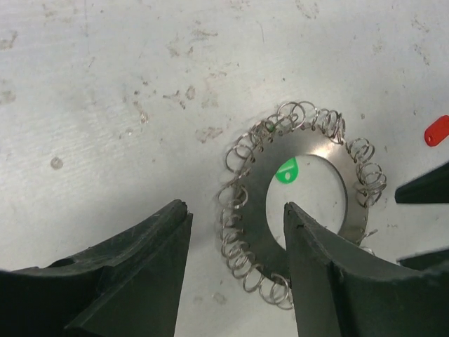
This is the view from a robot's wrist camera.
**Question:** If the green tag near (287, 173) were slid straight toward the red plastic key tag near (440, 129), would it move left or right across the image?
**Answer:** right

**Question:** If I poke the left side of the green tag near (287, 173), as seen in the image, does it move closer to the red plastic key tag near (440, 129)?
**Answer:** yes

